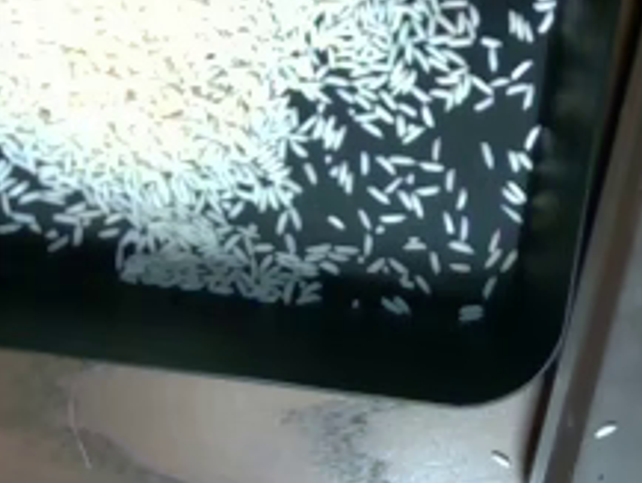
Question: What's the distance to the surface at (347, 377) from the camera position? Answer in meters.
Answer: about 0.239 m

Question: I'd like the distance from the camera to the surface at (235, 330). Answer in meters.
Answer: about 0.263 m

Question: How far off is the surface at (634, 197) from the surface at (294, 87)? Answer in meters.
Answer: about 0.096 m

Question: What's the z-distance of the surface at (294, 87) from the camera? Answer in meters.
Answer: about 0.257 m

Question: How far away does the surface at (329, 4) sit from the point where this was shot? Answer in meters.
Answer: about 0.252 m

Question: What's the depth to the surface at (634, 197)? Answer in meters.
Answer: about 0.252 m

